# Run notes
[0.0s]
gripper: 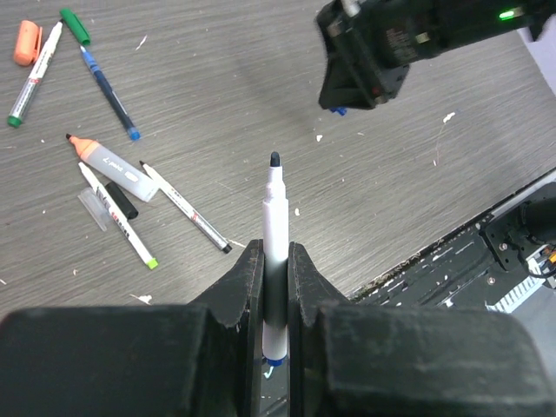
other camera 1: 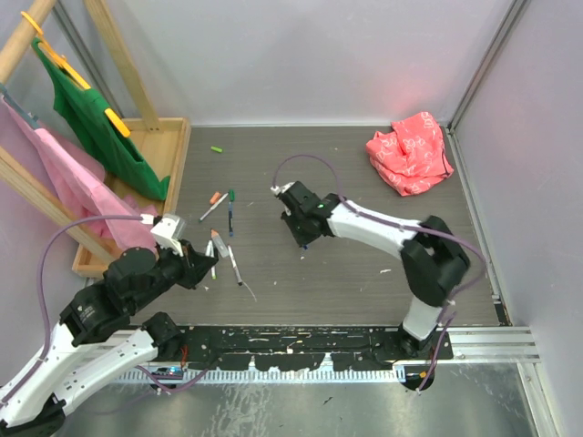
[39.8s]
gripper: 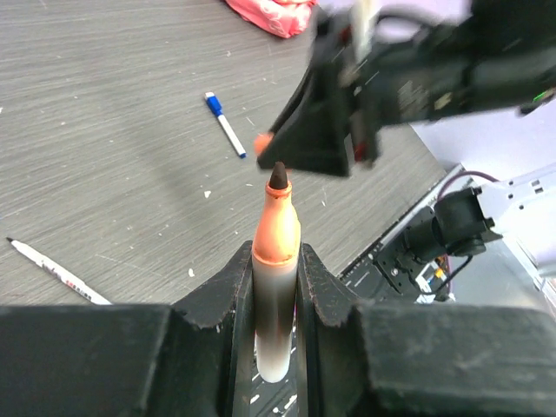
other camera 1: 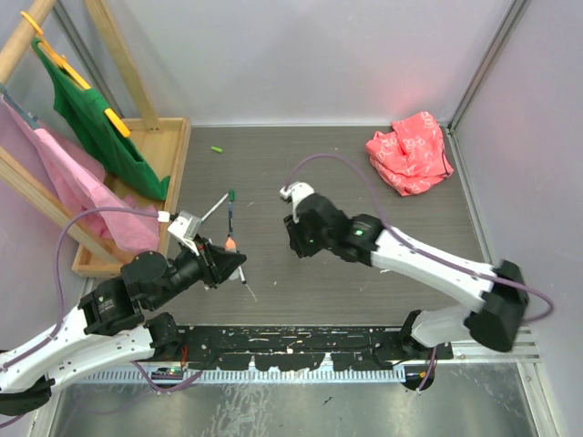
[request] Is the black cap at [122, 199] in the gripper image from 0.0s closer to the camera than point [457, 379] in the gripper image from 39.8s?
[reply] Nope
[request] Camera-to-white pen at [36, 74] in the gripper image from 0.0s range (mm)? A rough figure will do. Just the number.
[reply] 341
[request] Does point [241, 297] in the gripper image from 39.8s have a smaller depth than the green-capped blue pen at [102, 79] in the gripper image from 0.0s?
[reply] Yep
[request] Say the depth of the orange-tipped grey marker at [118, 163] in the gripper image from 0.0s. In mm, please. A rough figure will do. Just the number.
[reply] 340
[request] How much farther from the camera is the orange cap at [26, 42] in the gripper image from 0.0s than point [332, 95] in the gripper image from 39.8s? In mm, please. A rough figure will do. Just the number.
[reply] 126
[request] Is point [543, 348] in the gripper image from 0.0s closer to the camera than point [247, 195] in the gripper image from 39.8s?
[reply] Yep
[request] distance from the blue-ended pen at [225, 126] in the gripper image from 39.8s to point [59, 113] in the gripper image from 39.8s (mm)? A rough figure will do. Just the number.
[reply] 206
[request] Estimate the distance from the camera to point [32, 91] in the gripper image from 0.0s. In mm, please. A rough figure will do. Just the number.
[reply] 340
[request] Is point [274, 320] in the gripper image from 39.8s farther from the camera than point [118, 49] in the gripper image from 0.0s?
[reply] Nope
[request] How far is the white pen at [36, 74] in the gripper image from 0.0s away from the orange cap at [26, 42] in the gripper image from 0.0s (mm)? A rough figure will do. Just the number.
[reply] 30
